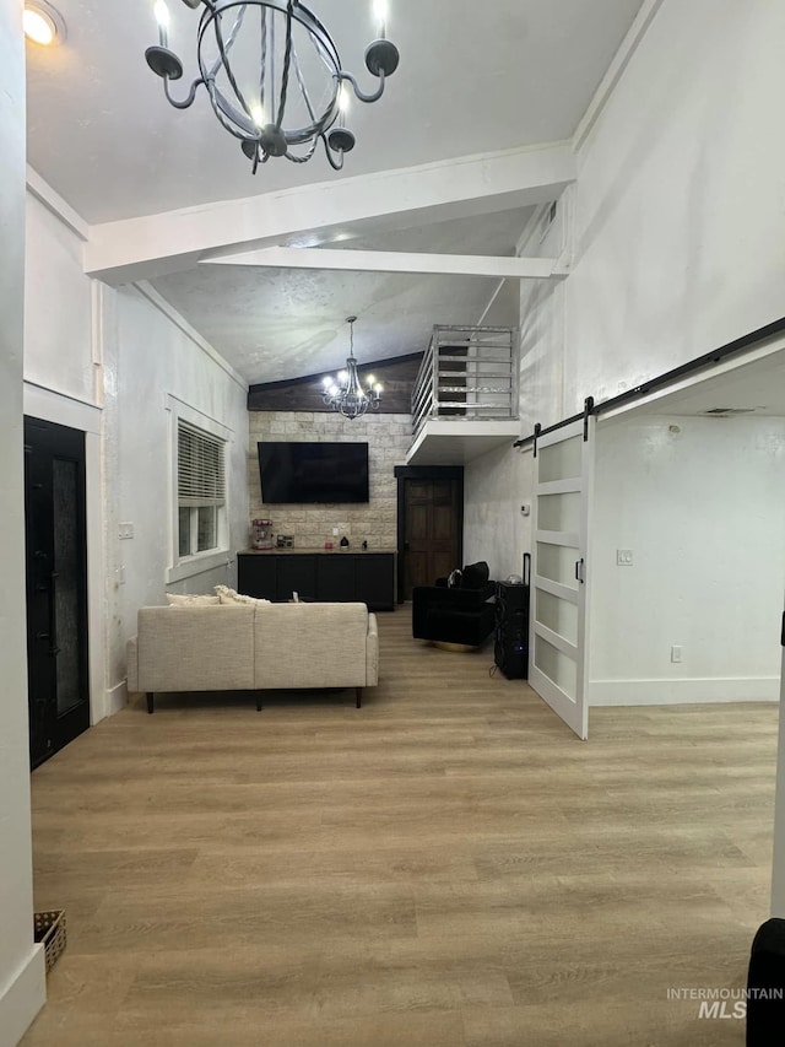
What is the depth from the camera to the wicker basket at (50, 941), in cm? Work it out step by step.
Edges: (44, 911), (47, 973)
Real size across the line of sight ≈ 21.0 cm
Size in the image = √((47 - 44)² + (973 - 911)²) = 62 px
Focal length ≈ 450 px
Distance = focal length · real size / size in the image = 450 · 21.0 / 62 = 152.4 cm
